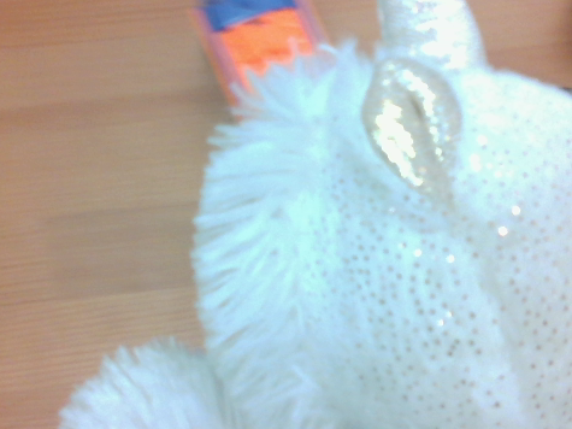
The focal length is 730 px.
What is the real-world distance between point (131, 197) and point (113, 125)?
0.130 feet

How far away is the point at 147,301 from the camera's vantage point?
14.70 inches

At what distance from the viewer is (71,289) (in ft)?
1.231

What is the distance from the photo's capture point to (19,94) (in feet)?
1.272

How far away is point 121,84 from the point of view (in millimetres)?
387

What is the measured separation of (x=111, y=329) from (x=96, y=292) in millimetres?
20

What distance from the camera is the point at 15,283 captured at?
376 mm

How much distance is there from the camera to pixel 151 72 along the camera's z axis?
1.269ft

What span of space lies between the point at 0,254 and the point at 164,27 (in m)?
0.148

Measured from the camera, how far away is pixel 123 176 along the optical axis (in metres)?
0.381

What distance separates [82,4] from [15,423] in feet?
0.727

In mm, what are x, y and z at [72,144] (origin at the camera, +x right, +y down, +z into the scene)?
(-113, -37, 384)

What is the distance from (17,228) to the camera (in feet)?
1.244

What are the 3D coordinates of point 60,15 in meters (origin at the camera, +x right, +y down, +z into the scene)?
(-0.122, -0.108, 0.392)

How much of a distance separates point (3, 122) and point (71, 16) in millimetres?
68

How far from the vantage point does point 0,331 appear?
374mm

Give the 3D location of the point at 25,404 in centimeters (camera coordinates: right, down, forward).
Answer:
(-13.1, 9.5, 37.0)

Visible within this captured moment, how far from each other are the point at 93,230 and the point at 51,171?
0.039 m
